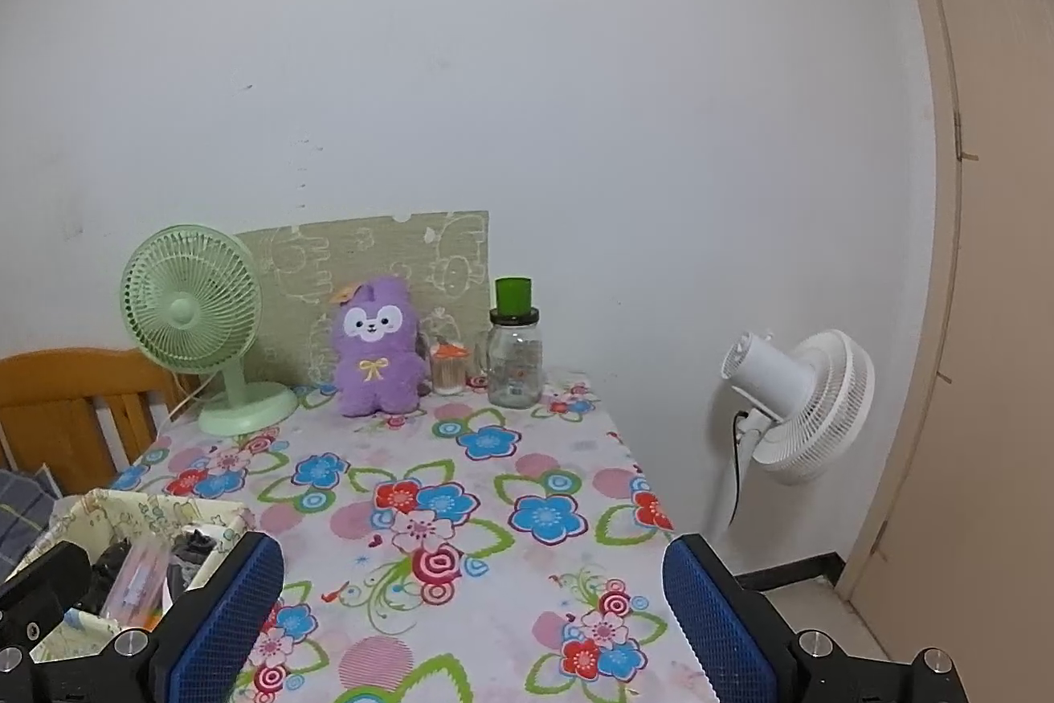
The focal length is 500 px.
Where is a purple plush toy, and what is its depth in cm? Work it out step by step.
Position in the image: (375, 349)
Opposite edges: (335, 350), (417, 344)
Size in the image = √((417 − 335)² + (350 − 344)²) = 82 px
Physical size ≈ 12.6 cm
Depth = focal length × physical size / size in the image = 500 × 12.6 / 82 = 76.8 cm
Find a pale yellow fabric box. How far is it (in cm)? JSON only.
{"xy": [153, 517], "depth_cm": 37.6}
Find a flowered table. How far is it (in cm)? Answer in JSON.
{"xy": [475, 622], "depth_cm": 37.4}
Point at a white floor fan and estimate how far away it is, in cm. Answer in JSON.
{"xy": [797, 404], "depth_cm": 69.8}
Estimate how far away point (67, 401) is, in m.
0.811
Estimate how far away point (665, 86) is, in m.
0.663
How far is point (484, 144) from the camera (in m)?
0.709
